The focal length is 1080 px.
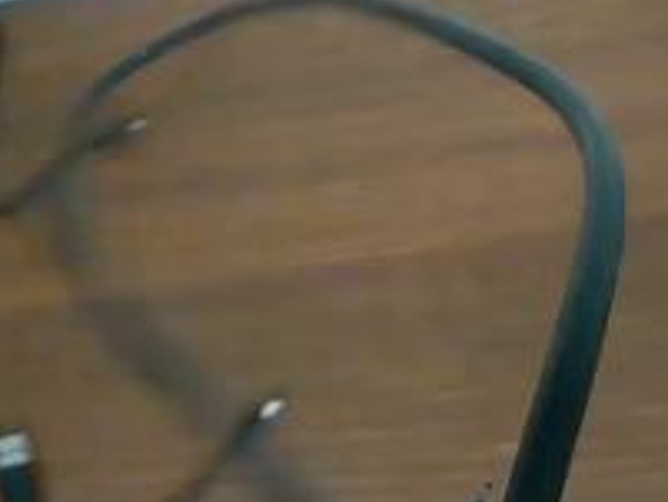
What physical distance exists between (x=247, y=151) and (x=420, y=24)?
0.305ft

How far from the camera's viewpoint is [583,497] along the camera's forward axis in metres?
0.399

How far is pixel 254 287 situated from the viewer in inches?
18.35

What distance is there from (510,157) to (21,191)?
225mm

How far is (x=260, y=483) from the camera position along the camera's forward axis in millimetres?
445

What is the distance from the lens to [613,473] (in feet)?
1.302

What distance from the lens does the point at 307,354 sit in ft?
1.480

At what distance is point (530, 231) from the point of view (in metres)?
0.430

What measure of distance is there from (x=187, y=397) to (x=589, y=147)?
19.5 centimetres

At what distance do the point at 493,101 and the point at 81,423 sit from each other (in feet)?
0.721

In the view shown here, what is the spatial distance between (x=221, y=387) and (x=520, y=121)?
165 mm

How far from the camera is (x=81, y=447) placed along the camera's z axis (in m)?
0.476

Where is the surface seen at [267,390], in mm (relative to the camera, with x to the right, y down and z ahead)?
(-25, 57, 453)

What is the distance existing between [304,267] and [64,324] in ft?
0.362

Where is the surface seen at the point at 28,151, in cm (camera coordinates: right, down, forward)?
(-13.6, -4.6, 52.1)

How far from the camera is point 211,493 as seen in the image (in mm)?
452

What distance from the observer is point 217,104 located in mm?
493

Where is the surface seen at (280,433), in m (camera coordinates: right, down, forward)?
(-0.020, 0.074, 0.447)
